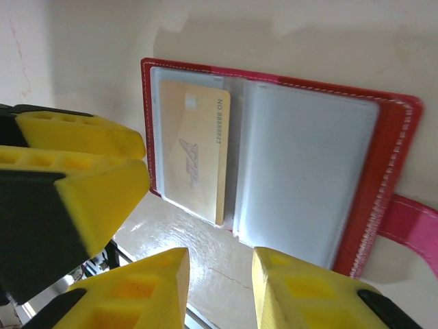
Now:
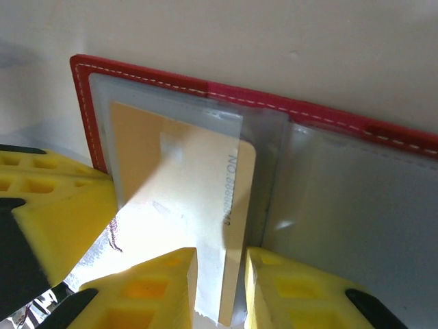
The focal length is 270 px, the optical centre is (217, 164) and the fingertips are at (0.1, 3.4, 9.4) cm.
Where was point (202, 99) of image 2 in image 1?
[207, 74]
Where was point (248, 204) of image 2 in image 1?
[228, 127]
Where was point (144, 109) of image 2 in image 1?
[178, 82]
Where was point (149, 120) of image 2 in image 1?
[180, 89]
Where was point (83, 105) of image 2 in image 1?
[145, 87]
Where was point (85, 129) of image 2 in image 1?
[143, 103]
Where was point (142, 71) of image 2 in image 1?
[178, 63]
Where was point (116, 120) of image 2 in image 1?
[163, 91]
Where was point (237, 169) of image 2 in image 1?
[222, 106]
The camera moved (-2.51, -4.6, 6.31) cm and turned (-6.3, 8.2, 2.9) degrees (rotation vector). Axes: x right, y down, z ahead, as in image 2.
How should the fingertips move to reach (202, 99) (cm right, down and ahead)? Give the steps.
Same point in image 1: (207, 74)
Lens distortion: small
With the camera's turn undone = (207, 74) rotated by (6.3, -8.2, -2.9) degrees = (161, 39)
Shift in y = 39 − 99 = -60 px
Pixels from centre = 39 − 164 = -125 px
Depth = (focal length × move down − pixels from centre × move ahead) / shift = (270 × (-4.6) − (-125) × 6.31) / (-60) = (-1242 − (-788.75)) / (-60) = -453.25 / (-60) = 7.6 cm
Right of the camera = (x − centre x) × depth / focal length = (202 − 217) × 7.6 / 270 = -0.4 cm
Down from the camera = (y − centre y) × depth / focal length = (99 − 164) × 7.6 / 270 = -1.8 cm
Offset = (right, down, depth) − fingertips = (-0.4, -1.8, 7.6) − (0.1, 3.4, 9.4) = (-0.5, -5.2, -1.8) cm
Would the fingertips close on that exact spot? no
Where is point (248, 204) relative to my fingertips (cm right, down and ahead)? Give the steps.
Same point in image 1: (228, 127)
Lens distortion: small
With the camera's turn undone = (228, 127) rotated by (6.3, -8.2, -2.9) degrees = (186, 96)
Shift in y = 96 − 204 = -108 px
Pixels from centre = 96 − 164 = -68 px
Depth = (focal length × move down − pixels from centre × move ahead) / shift = (270 × (-4.6) − (-68) × 6.31) / (-108) = (-1242 − (-429.08)) / (-108) = -812.92 / (-108) = 7.5 cm
Right of the camera = (x − centre x) × depth / focal length = (248 − 217) × 7.5 / 270 = 0.9 cm
Down from the camera = (y − centre y) × depth / focal length = (204 − 164) × 7.5 / 270 = 1.1 cm
Offset = (right, down, depth) − fingertips = (0.9, 1.1, 7.5) − (0.1, 3.4, 9.4) = (0.8, -2.3, -1.9) cm
Would the fingertips close on that exact spot? no
